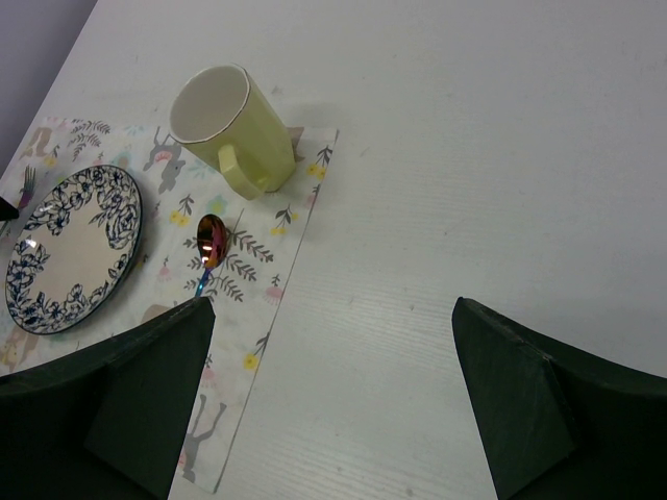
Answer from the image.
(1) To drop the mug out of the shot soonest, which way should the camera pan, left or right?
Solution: right
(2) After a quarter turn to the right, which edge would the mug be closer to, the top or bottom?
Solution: top
